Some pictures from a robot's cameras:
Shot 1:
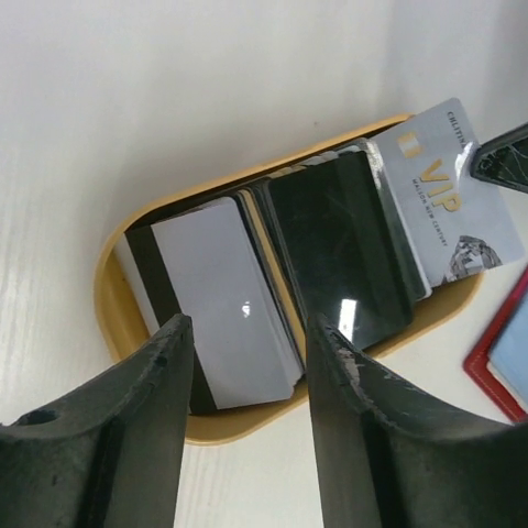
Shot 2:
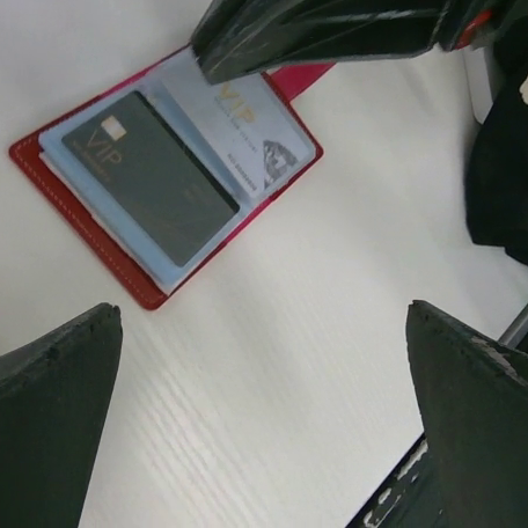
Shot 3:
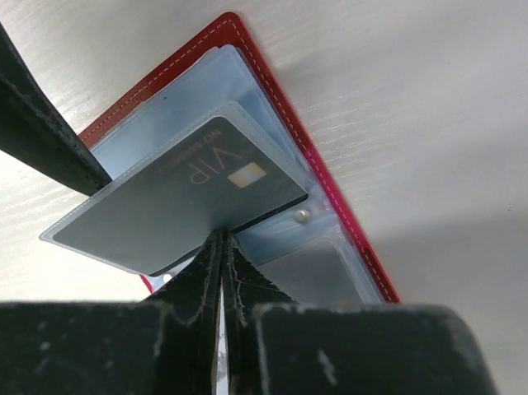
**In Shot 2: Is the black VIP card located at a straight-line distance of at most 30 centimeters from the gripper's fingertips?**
yep

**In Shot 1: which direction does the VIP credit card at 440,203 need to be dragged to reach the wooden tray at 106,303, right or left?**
left

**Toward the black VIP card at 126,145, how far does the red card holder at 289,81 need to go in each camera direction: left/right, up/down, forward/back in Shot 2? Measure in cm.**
left 8.8 centimeters; down 5.3 centimeters; back 5.9 centimeters

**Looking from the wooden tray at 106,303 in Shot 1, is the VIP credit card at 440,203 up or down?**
up

